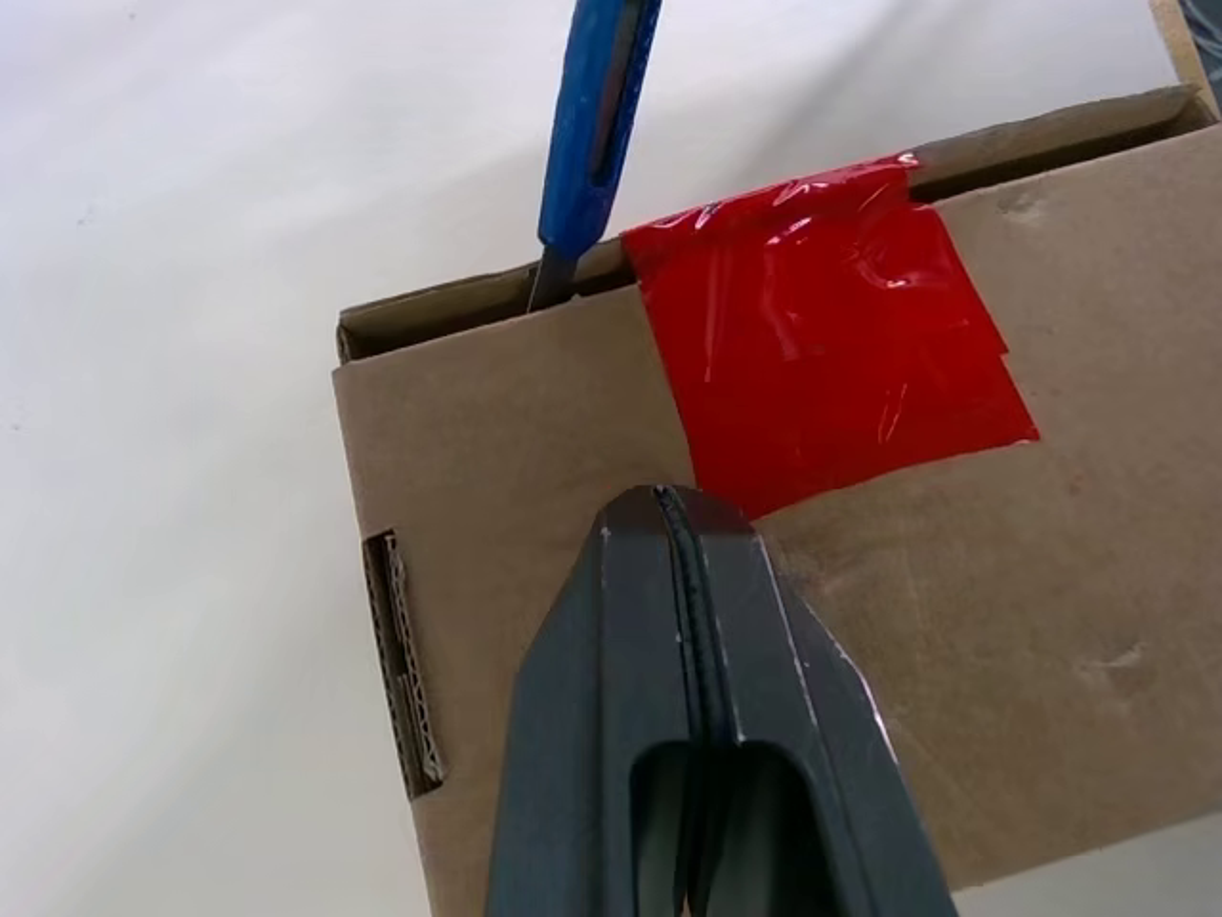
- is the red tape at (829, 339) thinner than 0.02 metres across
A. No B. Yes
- A
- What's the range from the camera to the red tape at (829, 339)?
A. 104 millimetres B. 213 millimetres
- A
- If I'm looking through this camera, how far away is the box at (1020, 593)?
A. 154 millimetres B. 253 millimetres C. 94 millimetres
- C
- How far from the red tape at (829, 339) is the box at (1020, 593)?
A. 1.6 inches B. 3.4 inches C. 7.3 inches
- A
